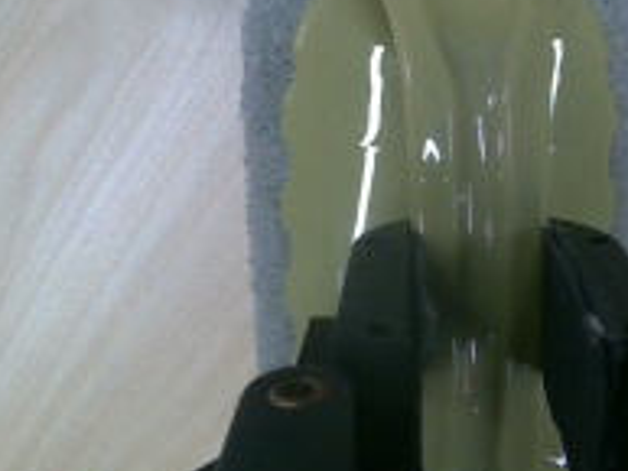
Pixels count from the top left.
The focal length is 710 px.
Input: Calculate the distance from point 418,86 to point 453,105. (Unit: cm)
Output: 0.6 centimeters
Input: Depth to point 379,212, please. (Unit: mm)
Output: 110 millimeters
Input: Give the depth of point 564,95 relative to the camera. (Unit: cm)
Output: 10.8 centimeters
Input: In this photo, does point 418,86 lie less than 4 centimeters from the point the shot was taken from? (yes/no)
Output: No
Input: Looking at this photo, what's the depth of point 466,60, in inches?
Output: 3.8 inches
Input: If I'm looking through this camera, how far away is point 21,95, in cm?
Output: 22.7 centimeters
